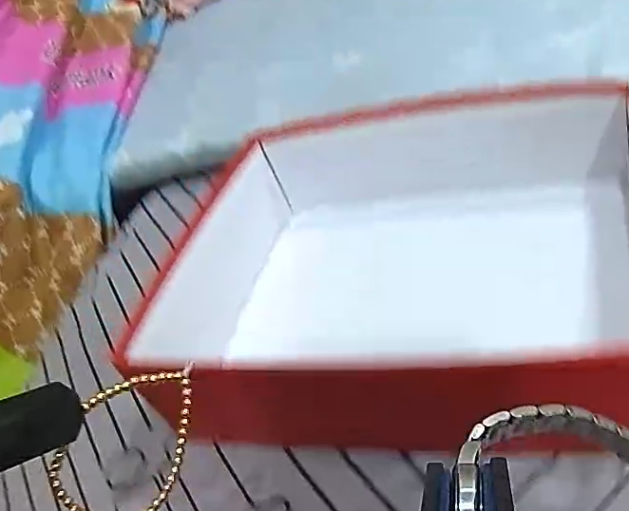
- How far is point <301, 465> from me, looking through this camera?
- About 0.253 m.
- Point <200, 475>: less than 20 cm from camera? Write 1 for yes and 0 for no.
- 0
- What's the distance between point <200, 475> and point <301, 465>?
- About 0.056 m, straight-line.
